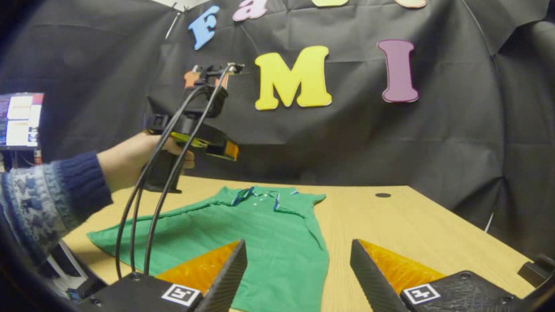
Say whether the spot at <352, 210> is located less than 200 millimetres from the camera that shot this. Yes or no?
No
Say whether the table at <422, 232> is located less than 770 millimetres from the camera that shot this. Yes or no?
Yes
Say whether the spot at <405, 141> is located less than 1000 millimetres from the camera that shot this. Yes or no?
Yes
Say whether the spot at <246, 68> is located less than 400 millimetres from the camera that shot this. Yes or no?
No
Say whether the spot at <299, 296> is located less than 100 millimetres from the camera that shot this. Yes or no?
No
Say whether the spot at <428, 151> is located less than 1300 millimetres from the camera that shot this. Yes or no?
Yes
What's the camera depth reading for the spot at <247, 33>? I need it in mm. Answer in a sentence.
Looking through the camera, the spot at <247, 33> is about 934 millimetres away.
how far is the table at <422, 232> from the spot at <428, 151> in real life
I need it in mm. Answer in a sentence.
The direct distance between the spot at <428, 151> and the table at <422, 232> works out to 476 millimetres.
